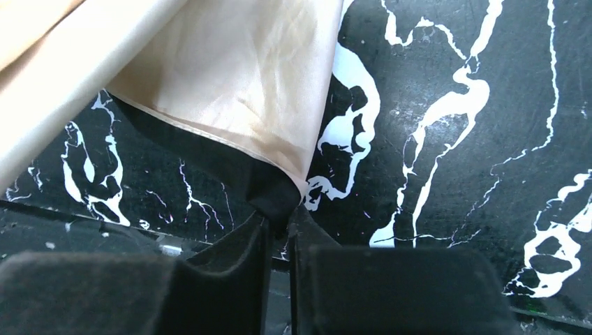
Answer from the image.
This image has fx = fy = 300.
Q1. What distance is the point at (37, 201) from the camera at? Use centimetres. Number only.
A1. 18.6

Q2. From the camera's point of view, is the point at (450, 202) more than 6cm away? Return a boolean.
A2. true

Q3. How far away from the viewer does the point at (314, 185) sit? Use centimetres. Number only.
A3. 14.5

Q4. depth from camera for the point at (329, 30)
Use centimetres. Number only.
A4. 11.1

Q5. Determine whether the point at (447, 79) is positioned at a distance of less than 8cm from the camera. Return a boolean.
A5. false

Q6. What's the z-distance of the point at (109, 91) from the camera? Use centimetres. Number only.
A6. 13.5

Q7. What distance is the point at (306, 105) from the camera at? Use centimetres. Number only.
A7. 12.3

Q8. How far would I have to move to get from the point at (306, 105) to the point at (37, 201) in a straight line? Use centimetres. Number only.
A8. 18.3

